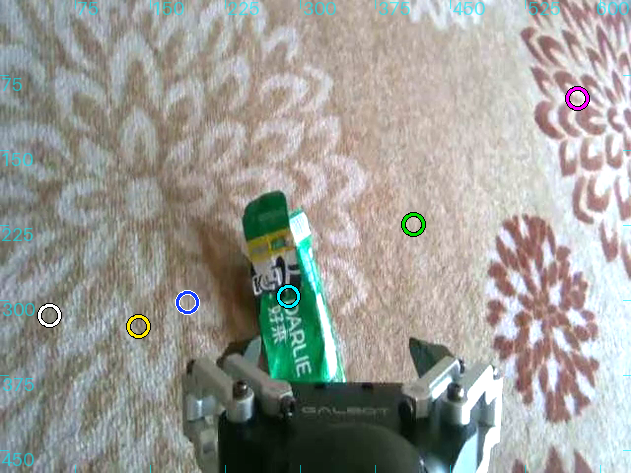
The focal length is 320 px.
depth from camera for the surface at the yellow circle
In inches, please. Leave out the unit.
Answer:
9.9
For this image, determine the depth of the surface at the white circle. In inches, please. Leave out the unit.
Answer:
9.2
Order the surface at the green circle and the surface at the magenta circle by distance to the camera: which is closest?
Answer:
surface at the green circle
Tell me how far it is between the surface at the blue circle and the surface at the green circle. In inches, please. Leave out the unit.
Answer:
9.8
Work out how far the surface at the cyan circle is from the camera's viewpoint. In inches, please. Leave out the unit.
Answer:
10.7
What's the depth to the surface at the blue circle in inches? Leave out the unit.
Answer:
10.6
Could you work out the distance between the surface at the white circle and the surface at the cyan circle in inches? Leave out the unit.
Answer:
6.9
